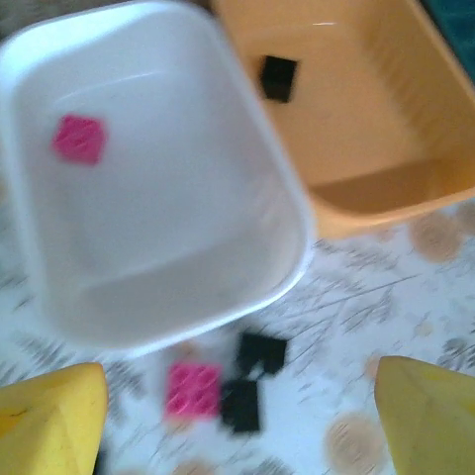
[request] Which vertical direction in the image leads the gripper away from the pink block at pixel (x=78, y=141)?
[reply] Down
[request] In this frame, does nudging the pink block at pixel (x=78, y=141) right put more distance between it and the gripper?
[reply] Nope
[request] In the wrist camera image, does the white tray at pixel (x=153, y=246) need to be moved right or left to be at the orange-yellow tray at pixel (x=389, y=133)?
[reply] Right
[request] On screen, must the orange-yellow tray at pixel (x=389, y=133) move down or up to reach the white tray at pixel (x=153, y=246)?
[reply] Down
